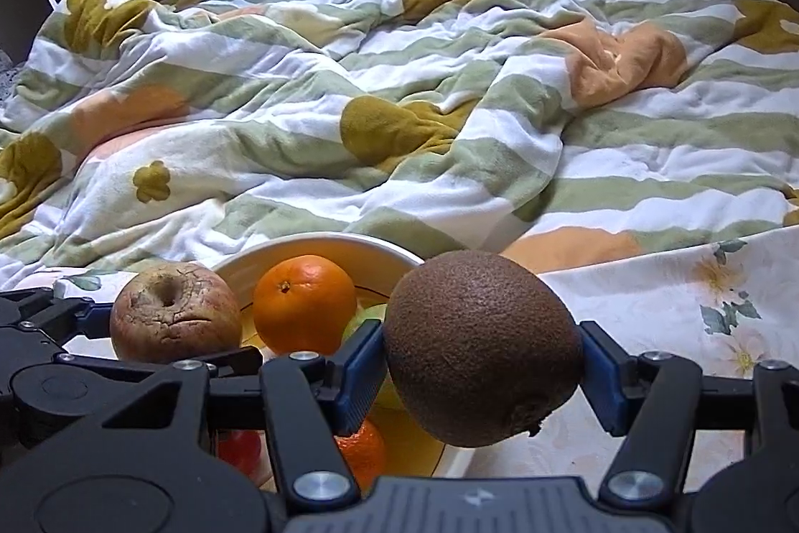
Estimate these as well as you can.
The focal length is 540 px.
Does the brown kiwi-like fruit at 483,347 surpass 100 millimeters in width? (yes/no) no
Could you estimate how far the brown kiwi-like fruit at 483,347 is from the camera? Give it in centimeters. about 11.1 centimeters
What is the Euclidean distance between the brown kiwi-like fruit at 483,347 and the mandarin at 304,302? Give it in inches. about 6.6 inches
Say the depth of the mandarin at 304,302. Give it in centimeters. about 25.2 centimeters
